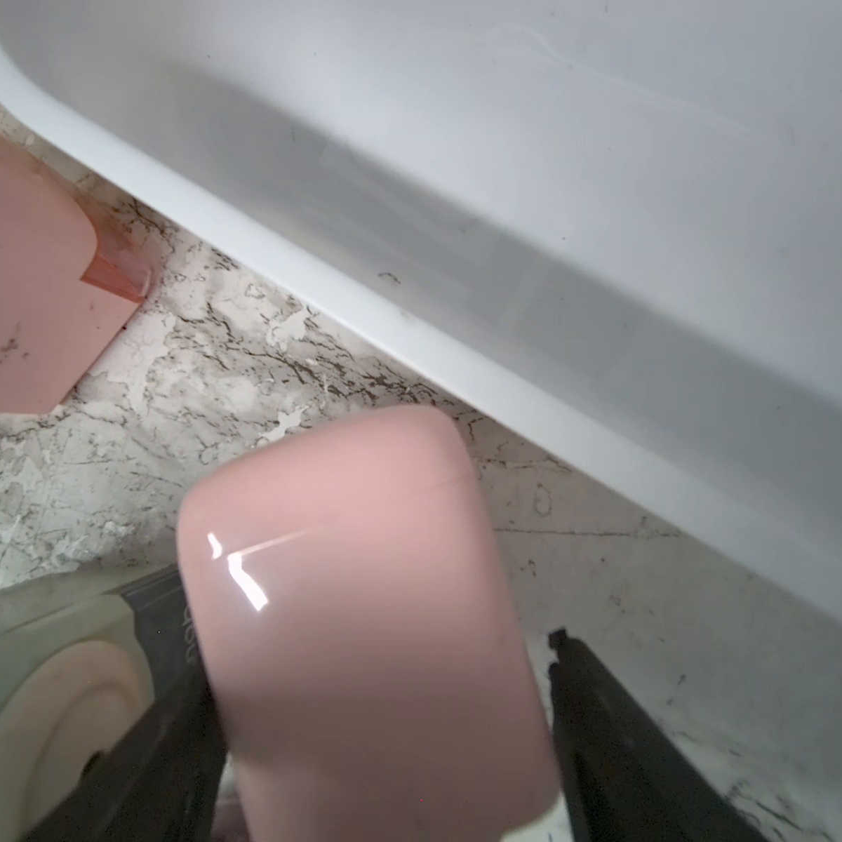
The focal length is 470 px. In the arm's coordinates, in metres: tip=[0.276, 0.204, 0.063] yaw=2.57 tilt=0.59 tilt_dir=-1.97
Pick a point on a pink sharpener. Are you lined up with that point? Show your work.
Pink sharpener: pixel (353, 584)
Going straight down, the gripper lands at: (393, 677)
Error right in the picture ≈ -0.004 m
Error up in the picture ≈ 0.023 m
Picture right, in the arm's axes = (cos(yaw), sin(yaw)) = (cos(2.57), sin(2.57)) = (-0.841, 0.541)
Picture up, in the arm's axes = (-sin(yaw), cos(yaw)) = (-0.541, -0.841)
Move = error right * picture right + error up * picture up = -0.004 * (-0.841, 0.541) + 0.023 * (-0.541, -0.841) = (-0.009, -0.022) m
Target = tip + move = (0.276, 0.204) + (-0.009, -0.022) = (0.267, 0.182) m
Distance to move = sqrt((-0.009)^2 + (-0.022)^2) = 0.024 m
Lined up (within 0.02 m)? 0.024 >= 0.02, so no
